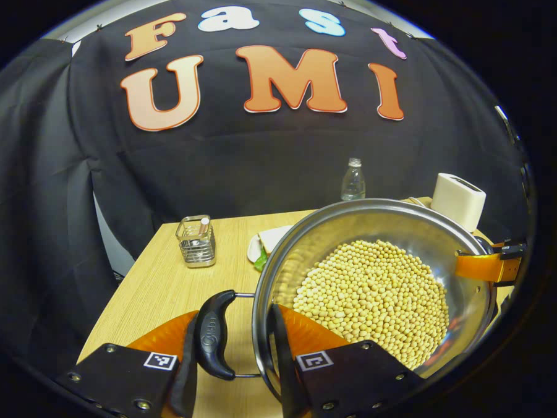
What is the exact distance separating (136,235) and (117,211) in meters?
0.14

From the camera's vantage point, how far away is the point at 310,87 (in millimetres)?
536

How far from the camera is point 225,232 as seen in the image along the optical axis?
1.809 ft

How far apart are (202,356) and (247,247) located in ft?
1.36

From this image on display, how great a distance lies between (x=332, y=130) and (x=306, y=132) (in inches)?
3.70

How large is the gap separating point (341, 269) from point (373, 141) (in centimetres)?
65.4

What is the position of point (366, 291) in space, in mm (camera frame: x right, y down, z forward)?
(92, 90, 168)

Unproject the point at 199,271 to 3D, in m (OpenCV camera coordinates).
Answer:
(-0.168, 0.158, 0.387)

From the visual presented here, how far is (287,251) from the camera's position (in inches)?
5.95

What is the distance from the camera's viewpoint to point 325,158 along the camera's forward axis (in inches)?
25.59

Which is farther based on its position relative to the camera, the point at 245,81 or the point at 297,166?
the point at 297,166

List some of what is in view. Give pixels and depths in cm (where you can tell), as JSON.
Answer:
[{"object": "wire holder", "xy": [196, 241]}, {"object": "bench", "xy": [161, 284], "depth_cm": 33.4}, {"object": "pot", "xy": [371, 235], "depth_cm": 22.3}]

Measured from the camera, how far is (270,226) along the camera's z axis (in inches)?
22.70

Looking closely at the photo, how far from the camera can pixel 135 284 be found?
0.32 meters

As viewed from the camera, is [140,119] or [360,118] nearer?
[140,119]

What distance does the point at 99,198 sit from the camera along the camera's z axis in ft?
1.60

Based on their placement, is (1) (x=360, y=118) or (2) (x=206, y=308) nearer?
(2) (x=206, y=308)

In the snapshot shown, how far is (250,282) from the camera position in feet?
1.19
